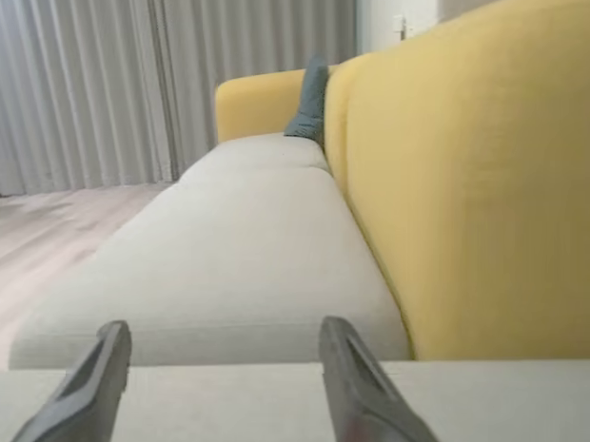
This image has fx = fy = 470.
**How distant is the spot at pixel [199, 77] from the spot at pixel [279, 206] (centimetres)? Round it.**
290 centimetres

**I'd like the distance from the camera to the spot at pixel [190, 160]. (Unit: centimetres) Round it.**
379 centimetres

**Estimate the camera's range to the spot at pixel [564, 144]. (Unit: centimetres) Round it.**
47 centimetres

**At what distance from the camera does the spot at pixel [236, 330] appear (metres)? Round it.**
0.58 metres

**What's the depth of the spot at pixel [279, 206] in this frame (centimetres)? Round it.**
106 centimetres

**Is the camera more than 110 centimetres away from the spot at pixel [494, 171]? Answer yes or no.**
no

